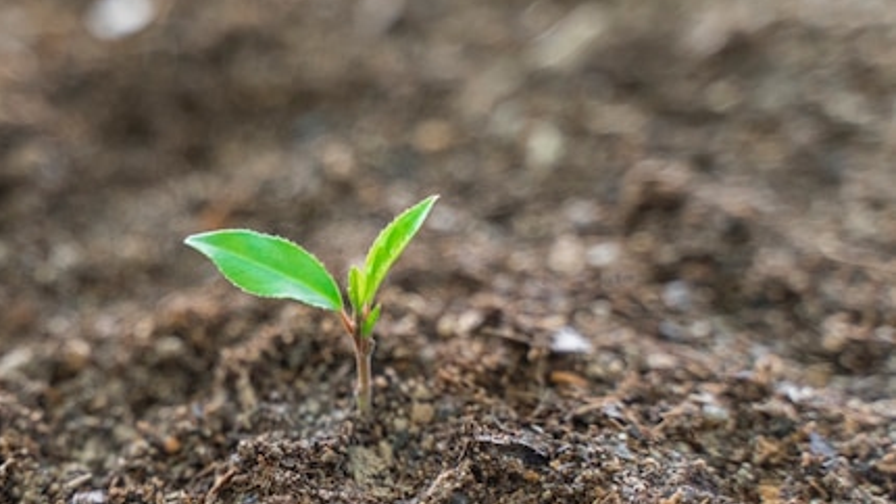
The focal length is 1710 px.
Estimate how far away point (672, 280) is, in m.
0.318
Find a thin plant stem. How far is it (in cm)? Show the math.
Pixel: (361, 361)
Opposite edges: (357, 313), (367, 415)
Span in the image = sqrt((367 - 357)^2 + (415 - 313)^2) = 102 px
Real span ≈ 1.6 cm
Distance = focal length * real span / span in the image = 1710 * 1.6 / 102 = 26.8 cm
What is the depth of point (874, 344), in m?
0.302
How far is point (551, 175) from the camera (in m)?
0.352
